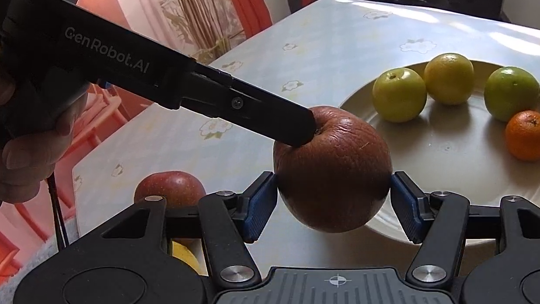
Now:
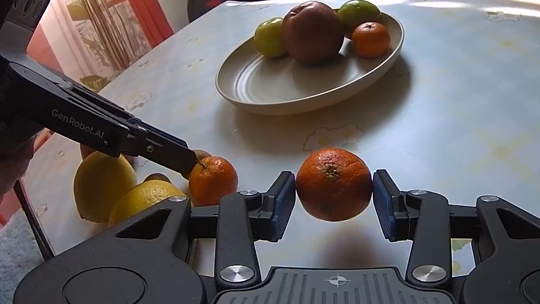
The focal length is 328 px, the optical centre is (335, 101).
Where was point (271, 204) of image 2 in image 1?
on the gripper
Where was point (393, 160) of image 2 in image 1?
out of view
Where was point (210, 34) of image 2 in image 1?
[312, 43]
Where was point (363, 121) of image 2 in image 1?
hidden
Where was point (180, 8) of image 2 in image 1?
out of view
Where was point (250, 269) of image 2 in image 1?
on the gripper
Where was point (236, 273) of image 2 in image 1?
on the gripper
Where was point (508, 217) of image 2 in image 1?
on the gripper
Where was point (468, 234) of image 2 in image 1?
on the gripper
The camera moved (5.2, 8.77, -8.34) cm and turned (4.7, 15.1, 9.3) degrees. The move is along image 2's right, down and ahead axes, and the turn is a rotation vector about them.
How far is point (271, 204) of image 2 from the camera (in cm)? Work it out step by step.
Match in image 1: it moves with the camera, so can't triangulate
Depth ≈ 10.5 cm
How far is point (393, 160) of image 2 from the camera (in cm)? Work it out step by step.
Match in image 1: out of view, so can't triangulate
Depth ≈ 21.6 cm
